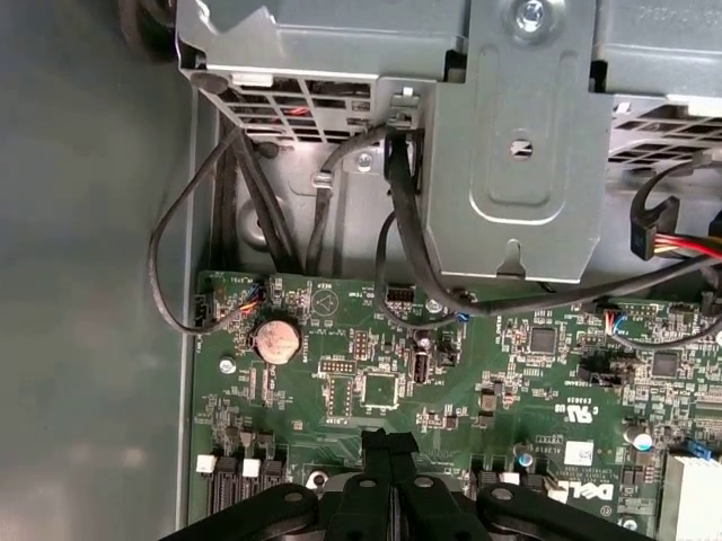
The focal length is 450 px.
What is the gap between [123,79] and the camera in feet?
0.47

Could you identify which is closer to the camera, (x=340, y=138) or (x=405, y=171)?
(x=405, y=171)

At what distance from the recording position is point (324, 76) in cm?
12.5

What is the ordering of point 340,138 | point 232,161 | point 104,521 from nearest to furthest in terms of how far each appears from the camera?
point 104,521, point 340,138, point 232,161

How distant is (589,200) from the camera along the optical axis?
12.2 cm

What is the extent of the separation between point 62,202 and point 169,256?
6.6 centimetres

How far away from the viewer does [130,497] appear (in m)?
0.17

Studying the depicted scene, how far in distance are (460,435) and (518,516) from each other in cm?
11.8

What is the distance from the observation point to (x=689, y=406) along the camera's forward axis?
0.682 ft

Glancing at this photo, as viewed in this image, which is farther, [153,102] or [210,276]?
[210,276]

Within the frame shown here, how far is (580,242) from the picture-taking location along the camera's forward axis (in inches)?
4.85

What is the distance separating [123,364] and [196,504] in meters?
0.10

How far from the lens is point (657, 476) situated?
0.691 ft

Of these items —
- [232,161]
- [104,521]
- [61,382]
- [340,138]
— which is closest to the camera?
[61,382]

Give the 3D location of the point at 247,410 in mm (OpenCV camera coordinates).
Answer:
(-54, 64, 212)

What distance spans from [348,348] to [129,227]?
0.11 m

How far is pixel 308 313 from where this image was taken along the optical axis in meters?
0.21

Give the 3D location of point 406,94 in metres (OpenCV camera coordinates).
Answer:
(0.013, -0.054, 0.131)

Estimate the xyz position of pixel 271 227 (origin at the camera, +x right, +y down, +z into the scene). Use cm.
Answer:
(-4.3, -2.4, 21.5)

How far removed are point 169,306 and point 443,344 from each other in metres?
0.12

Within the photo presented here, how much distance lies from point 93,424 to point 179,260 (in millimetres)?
76

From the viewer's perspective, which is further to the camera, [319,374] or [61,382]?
[319,374]

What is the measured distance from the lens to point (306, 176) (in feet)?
0.73
